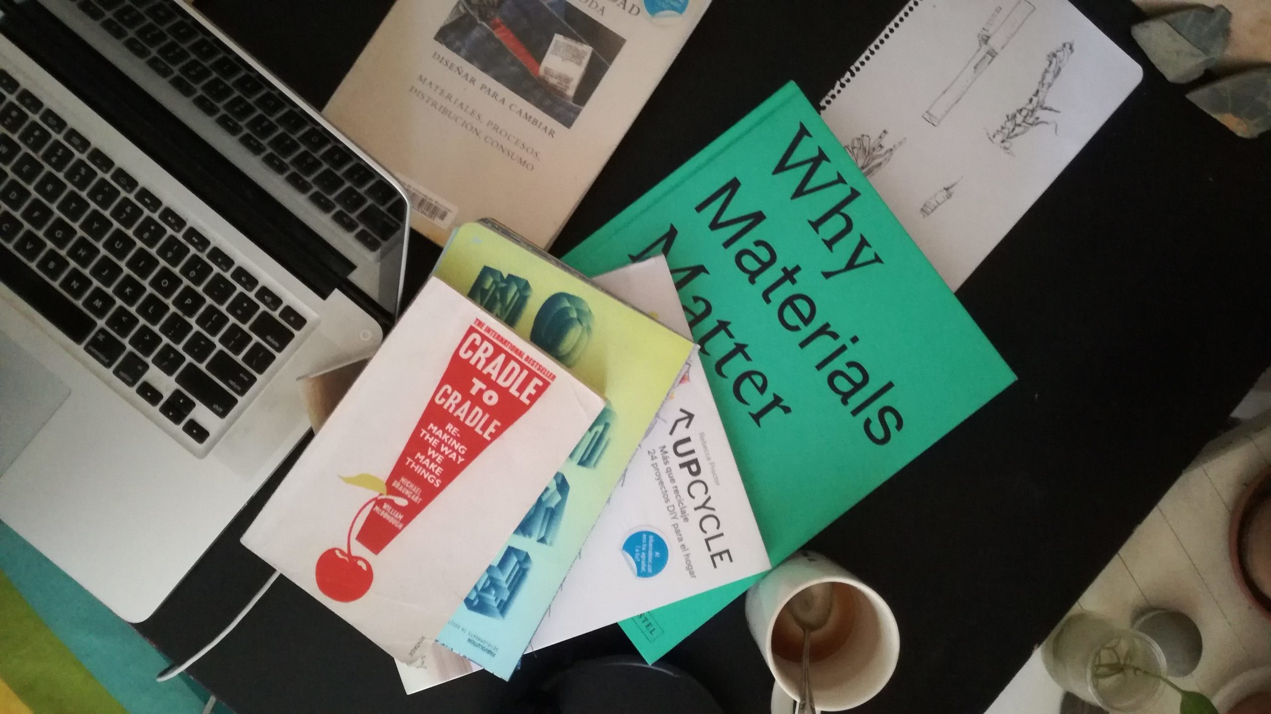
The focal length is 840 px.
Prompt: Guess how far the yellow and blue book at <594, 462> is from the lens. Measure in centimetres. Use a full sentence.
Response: The depth of the yellow and blue book at <594, 462> is 47.4 cm.

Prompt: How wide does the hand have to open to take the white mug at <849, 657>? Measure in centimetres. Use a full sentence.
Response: The breadth of the white mug at <849, 657> is about 9.2 cm.

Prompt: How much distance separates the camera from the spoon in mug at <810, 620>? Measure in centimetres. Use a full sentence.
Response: In this image, the depth of the spoon in mug at <810, 620> is roughly 51.7 cm.

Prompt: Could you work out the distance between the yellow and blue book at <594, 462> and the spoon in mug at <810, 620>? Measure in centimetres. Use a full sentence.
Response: The real-world distance between the yellow and blue book at <594, 462> and the spoon in mug at <810, 620> is approximately 17.2 cm.

